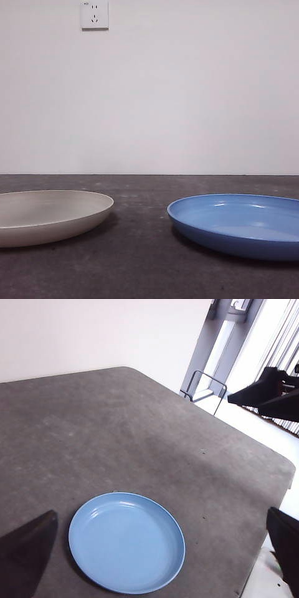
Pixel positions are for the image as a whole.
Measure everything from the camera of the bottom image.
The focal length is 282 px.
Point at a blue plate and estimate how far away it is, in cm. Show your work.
Position in the image: (126, 540)
Edge pixels: (70, 526), (183, 560)
Size in pixels = sqrt((183 - 70)^2 + (560 - 526)^2) = 118 px
Real size: about 19.7 cm
Distance from the camera = focal length * real size / size in pixels = 282 * 19.7 / 118 = 47.1 cm
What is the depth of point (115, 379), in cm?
106.4
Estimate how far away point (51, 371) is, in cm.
91.9
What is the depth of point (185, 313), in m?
1.381
